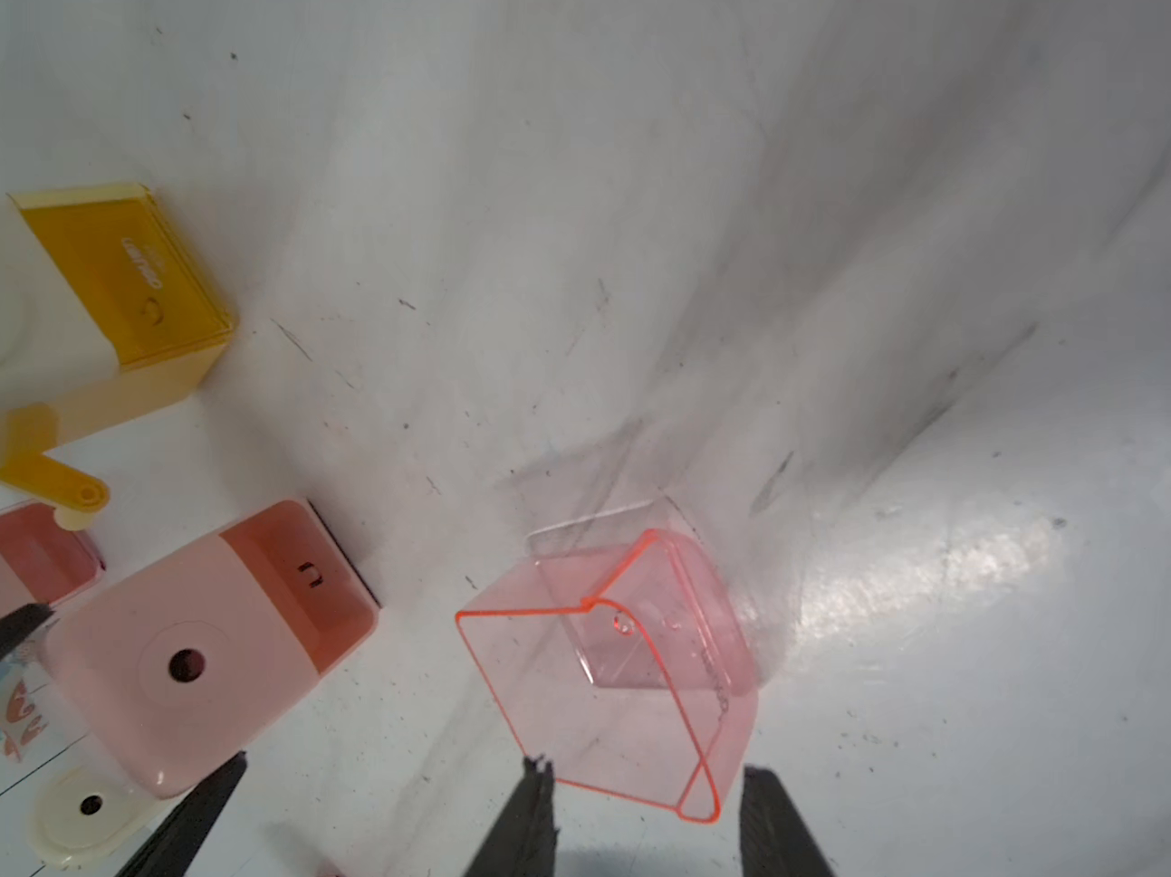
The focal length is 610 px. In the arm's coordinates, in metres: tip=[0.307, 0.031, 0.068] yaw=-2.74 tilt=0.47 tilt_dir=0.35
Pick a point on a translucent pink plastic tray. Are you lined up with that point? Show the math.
Translucent pink plastic tray: at (602, 637)
Going straight down, the gripper lands at: (765, 598)
Offset right in the picture ≈ -0.045 m
Offset up in the picture ≈ -0.030 m
Picture right, in the arm's axes = (cos(yaw), sin(yaw)) = (cos(-2.74), sin(-2.74)) = (-0.920, -0.391)
Picture up, in the arm's axes = (-sin(yaw), cos(yaw)) = (0.391, -0.920)
Move = offset right × picture right + offset up × picture up = -0.045 × (-0.920, -0.391) + (-0.030) × (0.391, -0.920) = (0.030, 0.045) m
Target = tip + move = (0.307, 0.031) + (0.030, 0.045) = (0.337, 0.076) m
Distance to move = √(0.030² + 0.045²) = 0.054 m
Lined up (within 0.02 m)? 0.054 ≥ 0.02, so no
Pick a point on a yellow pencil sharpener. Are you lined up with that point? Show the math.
Yellow pencil sharpener: at (4, 325)
Going straight down, the gripper lands at: (765, 598)
Offset right in the picture ≈ -0.172 m
Offset up in the picture ≈ 0.050 m
Picture right, in the arm's axes = (cos(yaw), sin(yaw)) = (cos(-2.74), sin(-2.74)) = (-0.920, -0.391)
Picture up, in the arm's axes = (-sin(yaw), cos(yaw)) = (0.391, -0.920)
Move = offset right × picture right + offset up × picture up = -0.172 × (-0.920, -0.391) + 0.050 × (0.391, -0.920) = (0.178, 0.021) m
Target = tip + move = (0.307, 0.031) + (0.178, 0.021) = (0.485, 0.052) m
Distance to move = √(0.178² + 0.021²) = 0.179 m
Lined up (within 0.02 m)? 0.179 ≥ 0.02, so no
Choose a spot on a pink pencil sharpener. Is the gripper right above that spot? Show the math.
Pink pencil sharpener: at (204, 645)
Going straight down, the gripper lands at: (765, 598)
Offset right in the picture ≈ -0.142 m
Offset up in the picture ≈ -0.031 m
Picture right, in the arm's axes = (cos(yaw), sin(yaw)) = (cos(-2.74), sin(-2.74)) = (-0.920, -0.391)
Picture up, in the arm's axes = (-sin(yaw), cos(yaw)) = (0.391, -0.920)
Move = offset right × picture right + offset up × picture up = -0.142 × (-0.920, -0.391) + (-0.031) × (0.391, -0.920) = (0.119, 0.084) m
Target = tip + move = (0.307, 0.031) + (0.119, 0.084) = (0.426, 0.115) m
Distance to move = √(0.119² + 0.084²) = 0.146 m
Lined up (within 0.02 m)? 0.146 ≥ 0.02, so no
